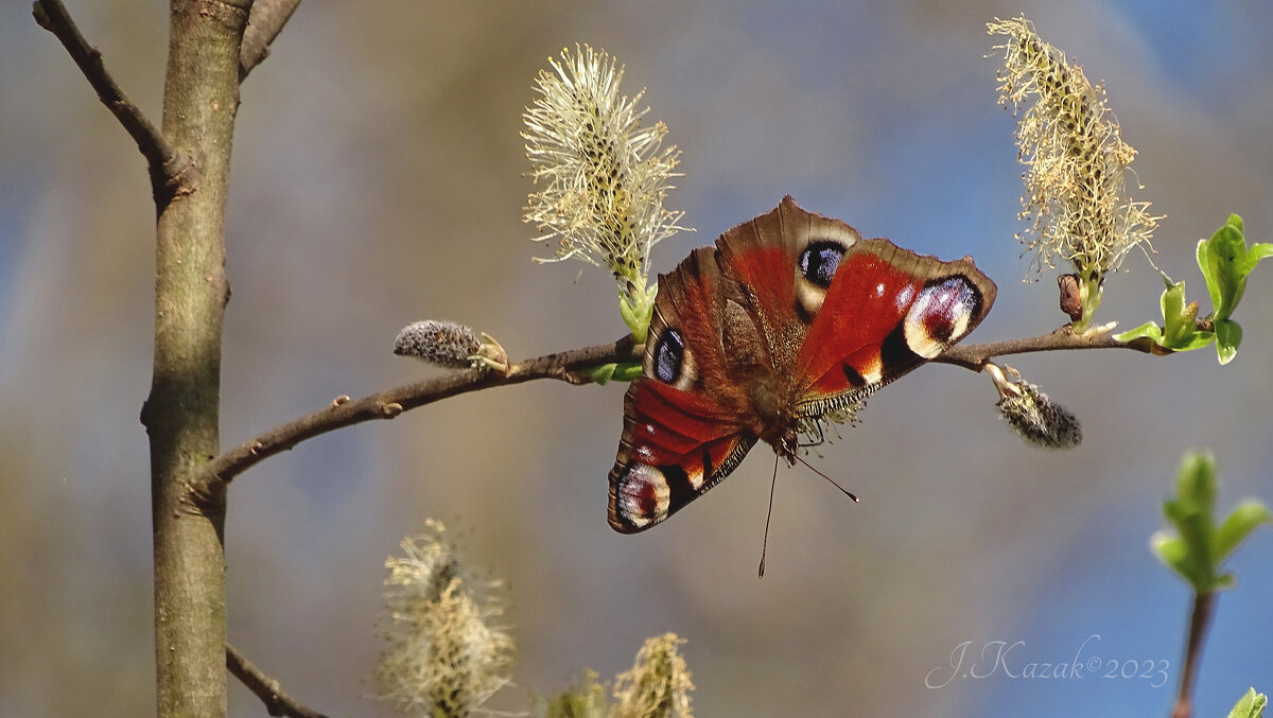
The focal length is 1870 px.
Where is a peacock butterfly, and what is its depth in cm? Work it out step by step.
Location: (774, 349)
Opposite edges: (610, 471), (969, 258)
Apparent size = √((969 − 610)² + (471 − 258)²) = 417 px
Physical size ≈ 4.9 cm
Depth = focal length × physical size ÷ apparent size = 1870 × 4.9 ÷ 417 = 22.0 cm
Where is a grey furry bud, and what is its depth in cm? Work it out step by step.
Location: (1033, 413)
Opposite edges: (986, 370), (1076, 445)
Apparent size = √((1076 − 986)² + (445 − 370)²) = 117 px
Physical size ≈ 1.3 cm
Depth = focal length × physical size ÷ apparent size = 1870 × 1.3 ÷ 117 = 20.8 cm
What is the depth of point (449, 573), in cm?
24.4
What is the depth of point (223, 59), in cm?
22.4
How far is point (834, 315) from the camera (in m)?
0.222
